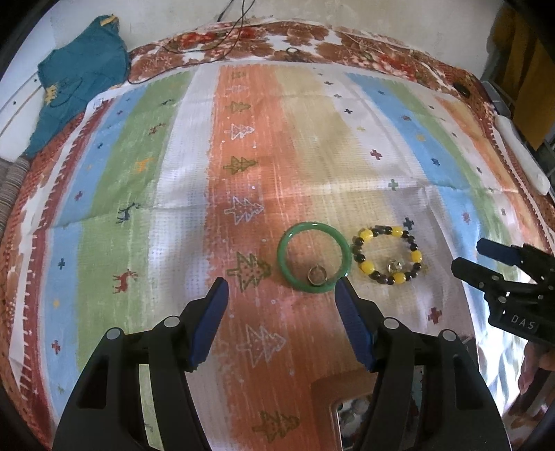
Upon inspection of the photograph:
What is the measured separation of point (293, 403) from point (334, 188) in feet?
0.75

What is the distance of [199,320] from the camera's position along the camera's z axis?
0.258ft

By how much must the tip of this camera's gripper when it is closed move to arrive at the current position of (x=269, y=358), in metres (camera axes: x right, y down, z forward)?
(-0.010, 0.075, 0.027)

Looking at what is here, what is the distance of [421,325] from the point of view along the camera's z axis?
6.96 inches

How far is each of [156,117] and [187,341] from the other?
375 mm

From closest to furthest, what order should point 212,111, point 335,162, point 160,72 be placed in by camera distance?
point 335,162
point 212,111
point 160,72

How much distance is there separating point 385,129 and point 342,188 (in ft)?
0.58

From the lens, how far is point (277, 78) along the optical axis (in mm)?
367

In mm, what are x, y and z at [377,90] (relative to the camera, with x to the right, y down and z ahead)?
(231, -334, 397)

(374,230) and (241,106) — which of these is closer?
(374,230)

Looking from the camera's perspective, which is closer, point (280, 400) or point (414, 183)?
point (280, 400)

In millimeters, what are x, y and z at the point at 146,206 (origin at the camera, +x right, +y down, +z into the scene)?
(-157, -26, 212)

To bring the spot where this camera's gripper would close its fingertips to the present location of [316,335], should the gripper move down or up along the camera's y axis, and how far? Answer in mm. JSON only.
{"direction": "down", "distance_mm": 61}

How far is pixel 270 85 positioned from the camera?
13.74 inches

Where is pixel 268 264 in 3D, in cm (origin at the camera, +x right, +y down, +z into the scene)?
(-1.2, 3.3, 20.0)

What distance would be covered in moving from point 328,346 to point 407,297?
100 mm

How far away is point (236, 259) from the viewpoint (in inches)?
7.82

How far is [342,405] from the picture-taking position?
0.09 metres

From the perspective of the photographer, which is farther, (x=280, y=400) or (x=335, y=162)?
(x=335, y=162)

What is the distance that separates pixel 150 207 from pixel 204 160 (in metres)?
0.09

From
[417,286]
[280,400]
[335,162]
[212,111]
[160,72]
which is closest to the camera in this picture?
[280,400]

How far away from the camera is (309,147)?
10.73 inches

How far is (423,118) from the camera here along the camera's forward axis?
368 millimetres

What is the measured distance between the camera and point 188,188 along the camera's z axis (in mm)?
229

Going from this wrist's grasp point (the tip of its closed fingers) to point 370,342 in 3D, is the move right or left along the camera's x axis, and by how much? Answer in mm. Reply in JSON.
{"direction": "right", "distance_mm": 35}

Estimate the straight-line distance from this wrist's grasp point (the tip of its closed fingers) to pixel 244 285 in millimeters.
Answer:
68

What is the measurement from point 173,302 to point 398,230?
0.816 feet
